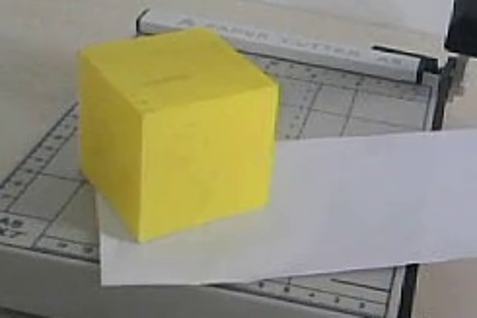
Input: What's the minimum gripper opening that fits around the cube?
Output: 3.4 inches
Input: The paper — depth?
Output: 16.8 inches
